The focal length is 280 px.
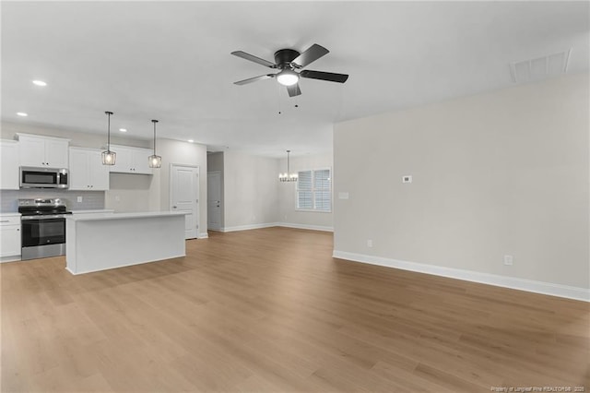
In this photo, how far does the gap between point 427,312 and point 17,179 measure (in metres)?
7.31

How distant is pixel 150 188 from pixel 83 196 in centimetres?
146

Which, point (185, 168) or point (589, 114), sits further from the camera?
point (185, 168)

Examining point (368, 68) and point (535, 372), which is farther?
point (368, 68)

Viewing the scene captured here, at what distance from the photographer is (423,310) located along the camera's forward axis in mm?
3104

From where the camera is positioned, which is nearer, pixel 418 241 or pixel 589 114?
pixel 589 114

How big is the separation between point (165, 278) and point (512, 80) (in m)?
5.54

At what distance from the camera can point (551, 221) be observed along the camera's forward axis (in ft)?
11.7

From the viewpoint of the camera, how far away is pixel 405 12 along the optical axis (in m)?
2.27

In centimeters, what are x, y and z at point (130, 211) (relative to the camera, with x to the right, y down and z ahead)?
(-417, 39, 714)

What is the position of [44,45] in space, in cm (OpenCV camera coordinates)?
(-247, -149, 278)

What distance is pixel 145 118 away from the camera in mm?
5391

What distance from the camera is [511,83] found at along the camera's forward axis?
3.71m

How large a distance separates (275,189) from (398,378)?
9876 mm

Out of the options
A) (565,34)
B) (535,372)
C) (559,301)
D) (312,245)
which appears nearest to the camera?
(535,372)

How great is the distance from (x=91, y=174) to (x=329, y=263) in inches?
219

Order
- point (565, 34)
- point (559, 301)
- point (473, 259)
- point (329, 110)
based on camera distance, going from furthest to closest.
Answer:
point (329, 110)
point (473, 259)
point (559, 301)
point (565, 34)

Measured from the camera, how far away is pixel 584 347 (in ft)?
7.75

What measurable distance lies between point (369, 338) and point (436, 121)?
11.6ft

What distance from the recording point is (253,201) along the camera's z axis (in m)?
10.7

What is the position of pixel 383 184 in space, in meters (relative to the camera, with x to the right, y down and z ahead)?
(1.58, -0.22, 5.07)

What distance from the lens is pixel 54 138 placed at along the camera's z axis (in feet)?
18.9

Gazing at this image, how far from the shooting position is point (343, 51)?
9.46 ft
